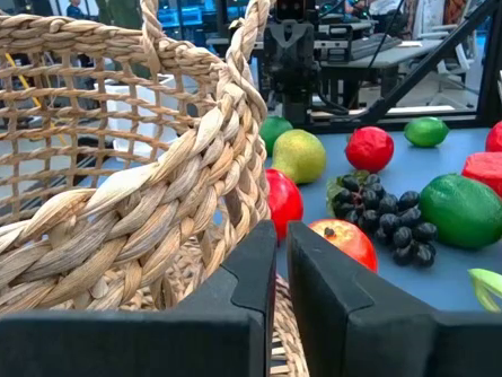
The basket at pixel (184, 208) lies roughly forty millimetres from the fingertips.
